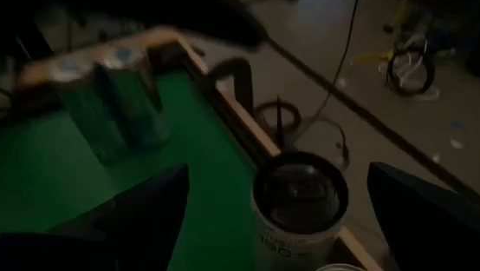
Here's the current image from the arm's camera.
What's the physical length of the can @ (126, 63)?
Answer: 134 millimeters
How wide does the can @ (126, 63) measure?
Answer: 48 millimeters
